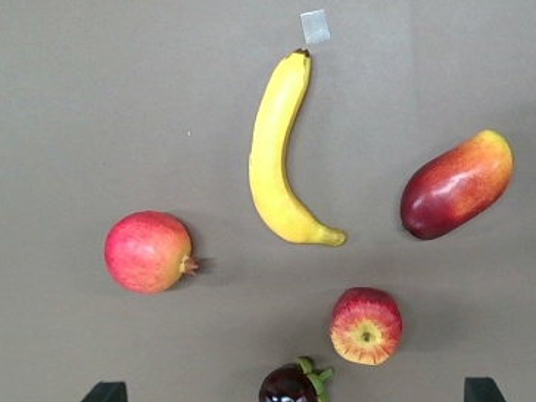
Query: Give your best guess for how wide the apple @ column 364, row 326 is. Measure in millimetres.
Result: 67 millimetres
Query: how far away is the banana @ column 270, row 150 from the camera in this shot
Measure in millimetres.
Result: 531 millimetres
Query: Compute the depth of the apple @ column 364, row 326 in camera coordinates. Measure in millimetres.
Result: 515 millimetres
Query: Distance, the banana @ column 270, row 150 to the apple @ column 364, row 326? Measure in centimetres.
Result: 18.2 centimetres
